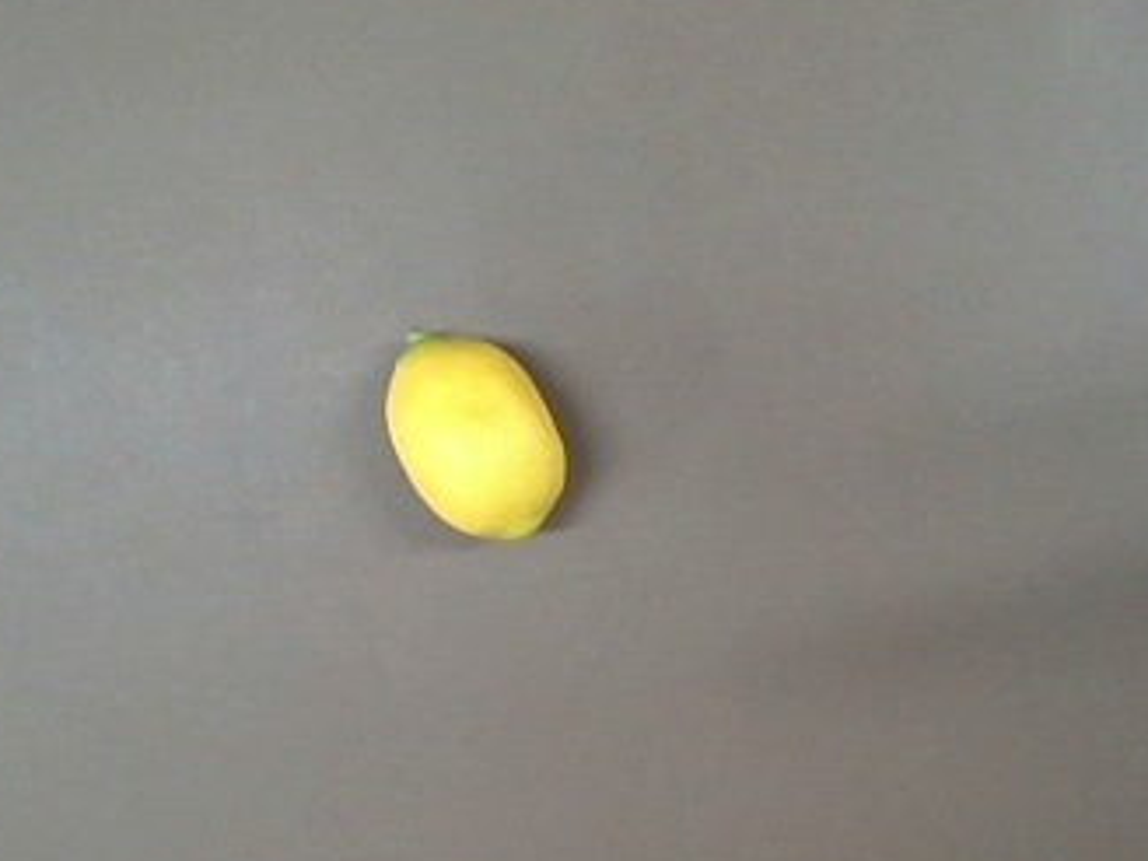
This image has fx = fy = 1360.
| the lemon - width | 2.4 in |
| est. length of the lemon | 3.5 in |
